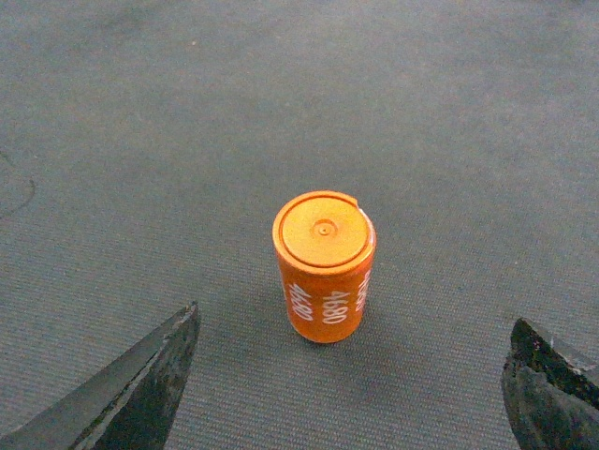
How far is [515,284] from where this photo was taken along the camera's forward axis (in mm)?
241

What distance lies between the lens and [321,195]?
18.2 cm

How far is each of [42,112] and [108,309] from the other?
27.1 centimetres

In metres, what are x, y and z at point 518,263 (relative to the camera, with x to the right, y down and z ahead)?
(0.142, 0.020, 0.251)

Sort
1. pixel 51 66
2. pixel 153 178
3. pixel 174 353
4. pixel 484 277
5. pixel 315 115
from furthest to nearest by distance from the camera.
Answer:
pixel 51 66, pixel 315 115, pixel 153 178, pixel 484 277, pixel 174 353

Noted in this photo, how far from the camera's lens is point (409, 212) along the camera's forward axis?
0.926ft

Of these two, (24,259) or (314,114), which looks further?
(314,114)

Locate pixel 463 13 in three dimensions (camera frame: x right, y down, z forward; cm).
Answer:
(22.0, -30.9, 52.4)

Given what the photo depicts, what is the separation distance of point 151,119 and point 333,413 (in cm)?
31.8

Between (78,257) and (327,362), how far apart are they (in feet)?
0.61

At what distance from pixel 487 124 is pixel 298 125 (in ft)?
0.59

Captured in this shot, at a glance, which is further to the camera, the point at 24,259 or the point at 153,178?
the point at 153,178

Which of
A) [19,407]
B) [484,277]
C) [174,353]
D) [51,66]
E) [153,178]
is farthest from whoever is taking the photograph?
[51,66]

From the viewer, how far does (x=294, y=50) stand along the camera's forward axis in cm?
46.1

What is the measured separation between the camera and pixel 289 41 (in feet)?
1.57

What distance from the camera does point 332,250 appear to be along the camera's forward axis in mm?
163

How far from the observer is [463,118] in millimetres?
361

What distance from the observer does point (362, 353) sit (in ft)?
0.70

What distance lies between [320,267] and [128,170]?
236mm

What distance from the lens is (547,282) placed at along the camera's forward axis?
0.24m

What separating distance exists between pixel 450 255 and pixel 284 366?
5.26 inches

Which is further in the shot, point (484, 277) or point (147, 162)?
point (147, 162)

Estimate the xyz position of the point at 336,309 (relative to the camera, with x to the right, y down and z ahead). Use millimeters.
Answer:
(15, 37, 184)
